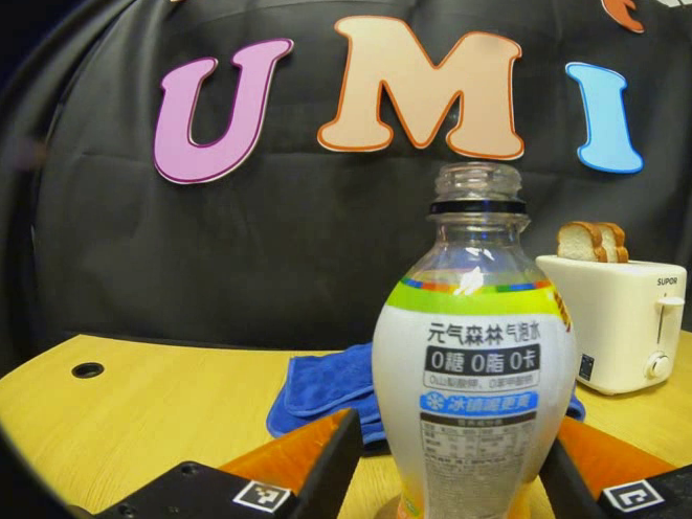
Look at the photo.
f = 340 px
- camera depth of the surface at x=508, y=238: 3.7 in
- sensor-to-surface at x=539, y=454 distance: 3.2 in
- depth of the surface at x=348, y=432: 5.0 in
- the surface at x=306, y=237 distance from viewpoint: 25.4 in
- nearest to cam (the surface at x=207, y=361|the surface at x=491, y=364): the surface at x=491, y=364
